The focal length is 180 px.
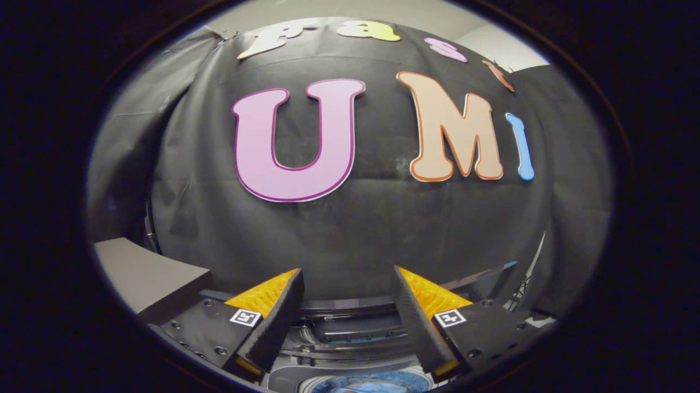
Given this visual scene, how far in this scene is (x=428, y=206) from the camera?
34.6 centimetres

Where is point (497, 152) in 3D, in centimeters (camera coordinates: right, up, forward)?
(39.7, 14.2, 35.0)

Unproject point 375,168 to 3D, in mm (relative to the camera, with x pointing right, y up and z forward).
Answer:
(49, 61, 338)

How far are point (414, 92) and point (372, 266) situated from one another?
45.2 centimetres

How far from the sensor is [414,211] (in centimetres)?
34.6

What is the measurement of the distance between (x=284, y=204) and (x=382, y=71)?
0.420 meters

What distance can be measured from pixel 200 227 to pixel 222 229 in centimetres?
8.4

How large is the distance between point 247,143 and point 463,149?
0.479 meters

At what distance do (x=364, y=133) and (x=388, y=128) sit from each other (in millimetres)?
50

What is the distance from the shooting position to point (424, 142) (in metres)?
0.333

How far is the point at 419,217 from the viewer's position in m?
0.347

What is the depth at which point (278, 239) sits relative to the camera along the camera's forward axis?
34.2cm

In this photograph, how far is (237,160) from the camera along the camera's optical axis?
0.330 metres

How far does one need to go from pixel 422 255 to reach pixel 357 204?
197 mm

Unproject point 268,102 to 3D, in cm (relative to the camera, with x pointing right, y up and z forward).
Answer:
(-18.4, 24.7, 32.2)

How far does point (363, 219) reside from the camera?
34.3 centimetres

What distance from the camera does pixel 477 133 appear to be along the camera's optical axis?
13.40 inches

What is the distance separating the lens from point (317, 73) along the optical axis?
321 mm
